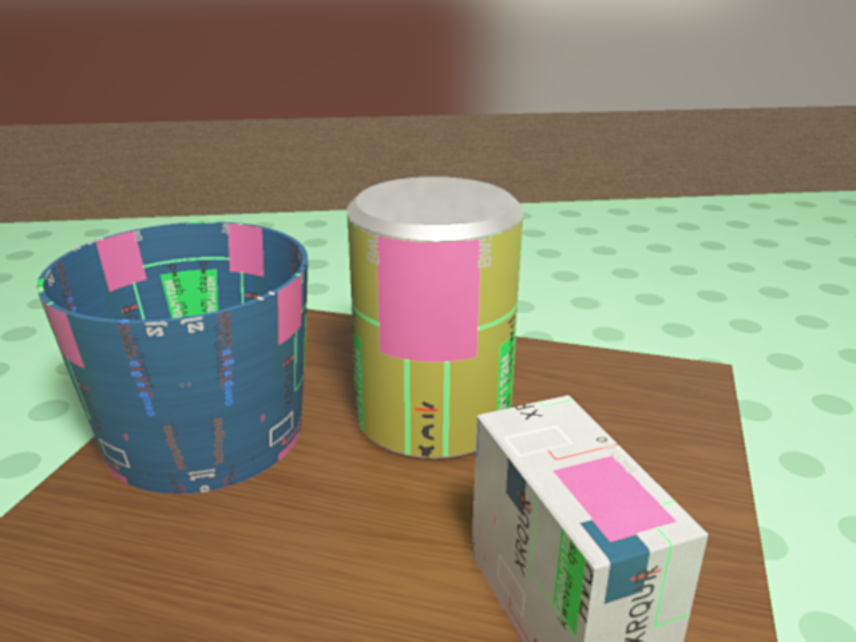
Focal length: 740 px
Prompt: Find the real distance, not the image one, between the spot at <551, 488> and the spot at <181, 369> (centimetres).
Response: 14.5

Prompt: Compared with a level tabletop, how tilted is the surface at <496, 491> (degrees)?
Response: 90

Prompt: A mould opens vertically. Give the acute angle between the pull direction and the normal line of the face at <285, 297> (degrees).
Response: 86

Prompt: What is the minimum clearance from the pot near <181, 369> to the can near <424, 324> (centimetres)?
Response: 1.7

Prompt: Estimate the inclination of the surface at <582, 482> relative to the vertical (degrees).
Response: 90

